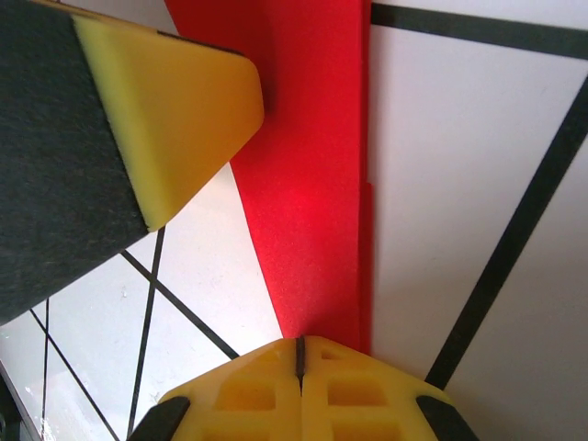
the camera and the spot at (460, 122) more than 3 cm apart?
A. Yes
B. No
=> A
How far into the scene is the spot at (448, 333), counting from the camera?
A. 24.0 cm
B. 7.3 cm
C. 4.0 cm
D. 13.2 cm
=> B
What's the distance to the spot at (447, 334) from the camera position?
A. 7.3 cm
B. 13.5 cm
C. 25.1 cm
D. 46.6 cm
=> A
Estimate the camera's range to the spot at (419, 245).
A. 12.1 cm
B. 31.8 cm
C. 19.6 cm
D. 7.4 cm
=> D
